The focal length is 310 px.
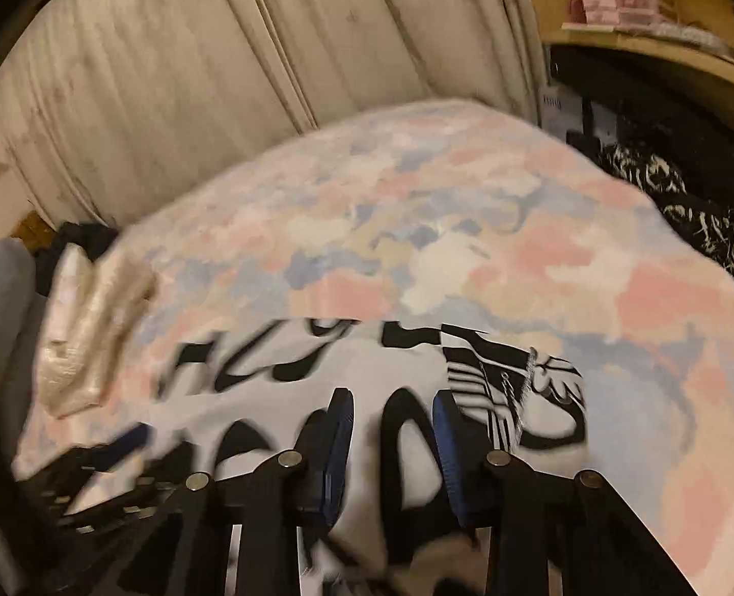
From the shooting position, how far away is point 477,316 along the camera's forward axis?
10.52 inches

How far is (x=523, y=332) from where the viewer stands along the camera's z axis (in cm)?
23.8

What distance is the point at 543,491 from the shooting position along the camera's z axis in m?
0.059

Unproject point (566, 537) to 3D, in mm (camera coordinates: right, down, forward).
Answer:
(48, 58, 47)

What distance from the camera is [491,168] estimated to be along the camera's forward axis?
1.380ft

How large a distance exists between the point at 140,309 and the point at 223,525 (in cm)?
56.9

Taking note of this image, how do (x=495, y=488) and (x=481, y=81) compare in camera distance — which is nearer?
(x=495, y=488)

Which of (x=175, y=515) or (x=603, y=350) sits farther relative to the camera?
(x=603, y=350)

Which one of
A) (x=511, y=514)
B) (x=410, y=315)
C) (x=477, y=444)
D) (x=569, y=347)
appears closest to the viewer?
(x=511, y=514)

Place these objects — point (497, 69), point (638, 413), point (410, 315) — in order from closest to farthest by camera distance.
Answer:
point (638, 413) → point (410, 315) → point (497, 69)

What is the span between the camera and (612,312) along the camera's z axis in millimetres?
214

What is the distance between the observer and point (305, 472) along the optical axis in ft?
0.244

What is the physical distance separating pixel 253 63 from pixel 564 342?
137.3cm

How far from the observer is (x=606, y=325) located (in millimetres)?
209

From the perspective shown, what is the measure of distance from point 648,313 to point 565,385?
0.123 m

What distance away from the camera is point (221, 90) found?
38.77 inches

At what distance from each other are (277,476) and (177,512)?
0.100ft

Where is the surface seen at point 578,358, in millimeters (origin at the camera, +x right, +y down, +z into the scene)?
(164, 45, 199)

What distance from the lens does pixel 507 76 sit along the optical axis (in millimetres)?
882

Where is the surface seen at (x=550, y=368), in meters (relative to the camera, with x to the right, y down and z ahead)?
(0.135, 0.051, 0.198)

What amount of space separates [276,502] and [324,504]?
0.012m

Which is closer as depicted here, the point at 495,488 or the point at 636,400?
the point at 495,488
